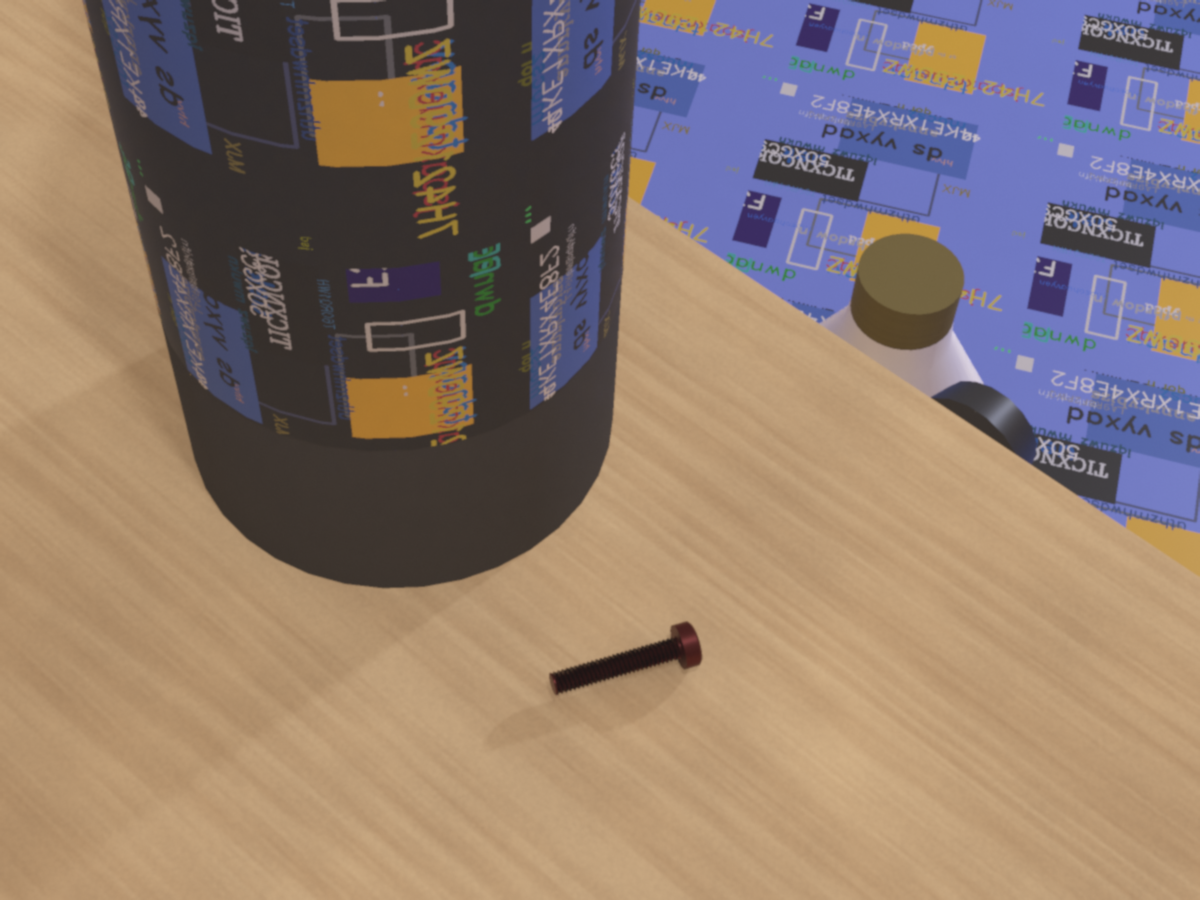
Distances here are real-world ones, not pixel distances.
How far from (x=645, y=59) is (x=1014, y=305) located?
24.7cm

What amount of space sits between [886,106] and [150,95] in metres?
0.814

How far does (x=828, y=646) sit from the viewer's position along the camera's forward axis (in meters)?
0.316

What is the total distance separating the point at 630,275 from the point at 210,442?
0.308ft

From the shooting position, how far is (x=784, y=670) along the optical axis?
1.029 feet

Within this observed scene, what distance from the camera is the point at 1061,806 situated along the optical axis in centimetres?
30.1

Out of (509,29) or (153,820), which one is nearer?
(509,29)

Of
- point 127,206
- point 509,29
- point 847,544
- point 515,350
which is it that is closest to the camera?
point 509,29

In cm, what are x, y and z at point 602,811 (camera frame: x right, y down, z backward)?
(0.0, 5.7, -29.8)

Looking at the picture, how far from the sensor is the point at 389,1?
21.7 cm

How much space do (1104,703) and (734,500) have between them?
71mm

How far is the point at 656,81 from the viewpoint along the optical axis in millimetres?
1020

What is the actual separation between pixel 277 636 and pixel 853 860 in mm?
101

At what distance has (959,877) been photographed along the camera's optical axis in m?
0.293

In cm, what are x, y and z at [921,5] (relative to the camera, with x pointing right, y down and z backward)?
(18.0, -25.0, -106.3)

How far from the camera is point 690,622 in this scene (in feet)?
1.044

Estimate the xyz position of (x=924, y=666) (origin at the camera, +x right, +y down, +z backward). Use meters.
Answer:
(0.054, 0.036, -0.315)

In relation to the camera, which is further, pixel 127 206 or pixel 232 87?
pixel 127 206

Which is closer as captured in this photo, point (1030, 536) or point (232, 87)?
point (232, 87)

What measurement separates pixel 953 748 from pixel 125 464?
0.150 meters

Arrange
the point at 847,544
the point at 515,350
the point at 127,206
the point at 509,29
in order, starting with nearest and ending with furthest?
the point at 509,29, the point at 515,350, the point at 847,544, the point at 127,206

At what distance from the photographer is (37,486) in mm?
330

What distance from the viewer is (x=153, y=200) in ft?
0.860
